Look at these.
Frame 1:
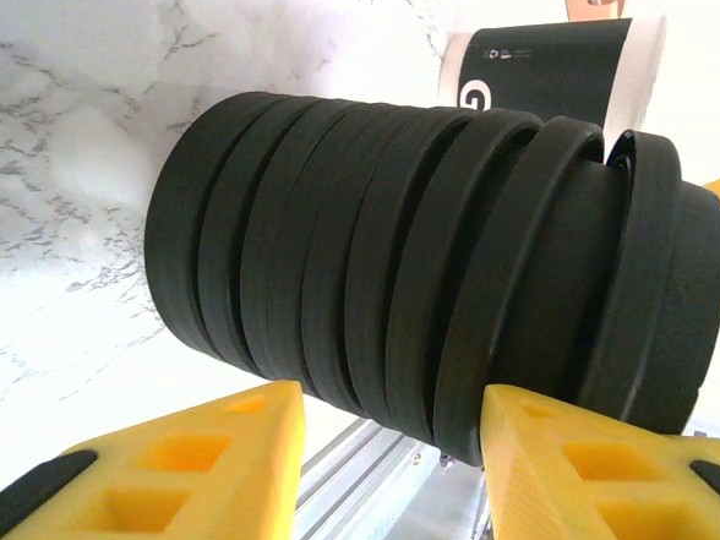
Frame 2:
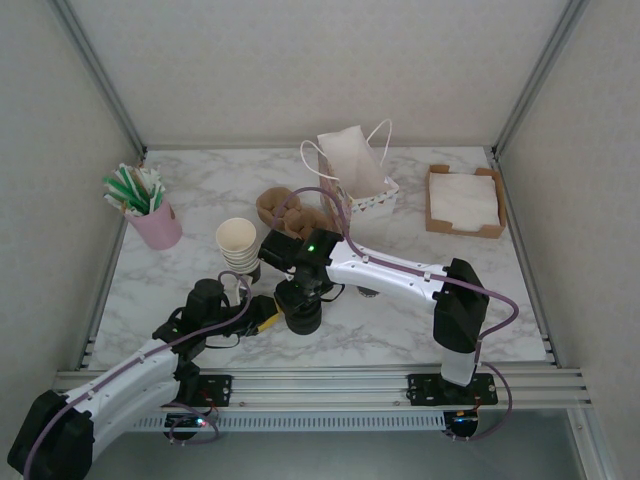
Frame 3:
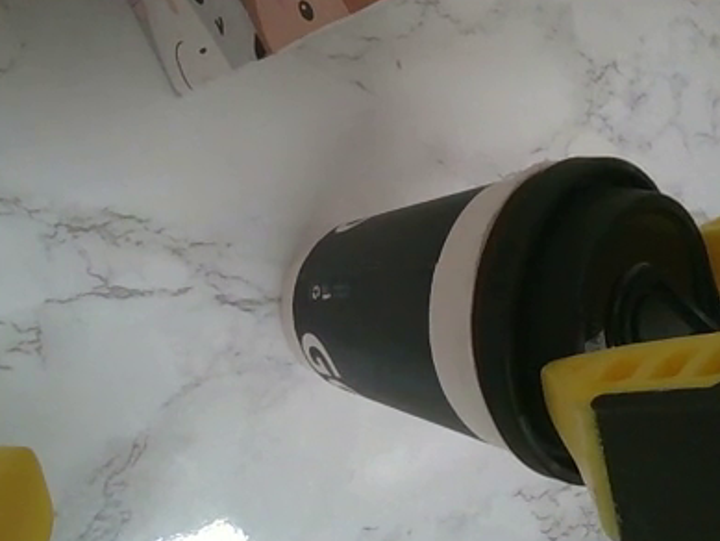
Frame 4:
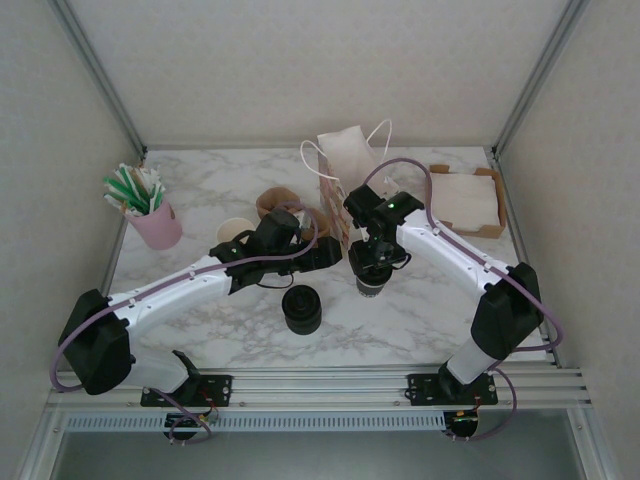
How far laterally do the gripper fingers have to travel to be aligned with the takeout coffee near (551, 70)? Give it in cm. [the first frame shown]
7.7 to the right
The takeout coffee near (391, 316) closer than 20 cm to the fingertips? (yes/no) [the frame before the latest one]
yes
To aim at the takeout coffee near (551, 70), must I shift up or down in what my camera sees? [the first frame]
up
